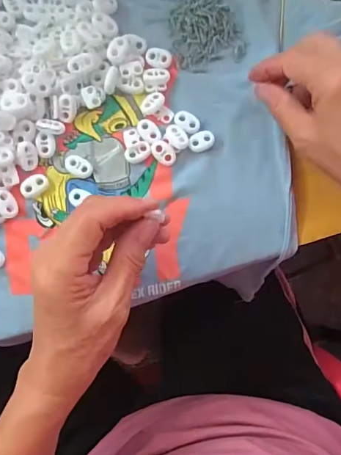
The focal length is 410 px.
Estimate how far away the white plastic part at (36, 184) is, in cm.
32.6
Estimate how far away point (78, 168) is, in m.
0.330
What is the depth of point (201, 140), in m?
0.341
